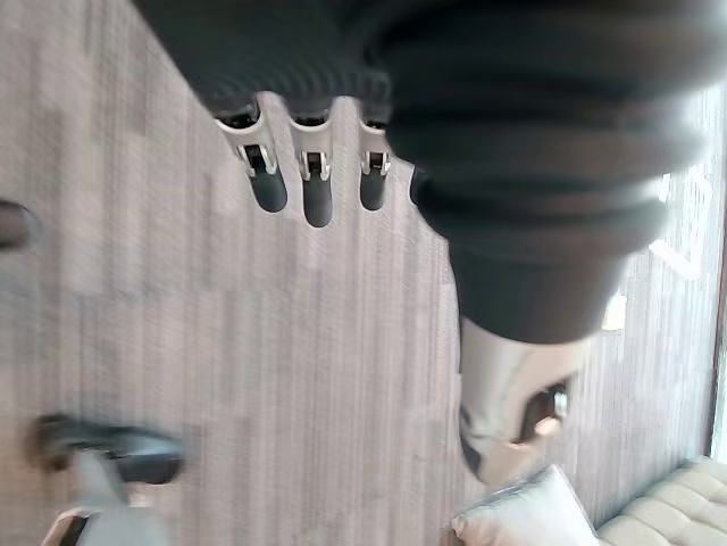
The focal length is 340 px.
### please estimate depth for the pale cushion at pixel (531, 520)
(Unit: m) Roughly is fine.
It's roughly 0.94 metres from the lens.

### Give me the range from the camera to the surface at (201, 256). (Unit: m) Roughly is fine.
The camera is 0.55 metres from the surface at (201, 256).

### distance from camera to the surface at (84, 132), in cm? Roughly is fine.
47 centimetres from the camera.

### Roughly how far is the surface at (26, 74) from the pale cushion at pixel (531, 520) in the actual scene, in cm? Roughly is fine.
Best guess: 136 centimetres.

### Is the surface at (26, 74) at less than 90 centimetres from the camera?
Yes.

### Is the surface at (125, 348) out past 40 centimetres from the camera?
Yes.

